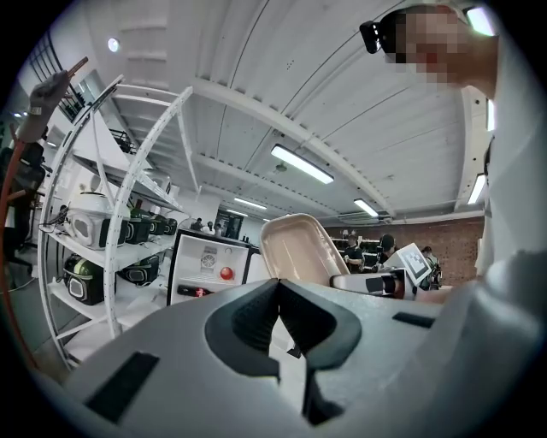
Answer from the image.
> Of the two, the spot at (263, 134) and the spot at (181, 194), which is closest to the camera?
The spot at (263, 134).
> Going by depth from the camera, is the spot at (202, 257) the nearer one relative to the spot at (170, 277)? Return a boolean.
False
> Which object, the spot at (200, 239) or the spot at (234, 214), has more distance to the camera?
The spot at (234, 214).
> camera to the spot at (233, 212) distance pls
4.62 m.
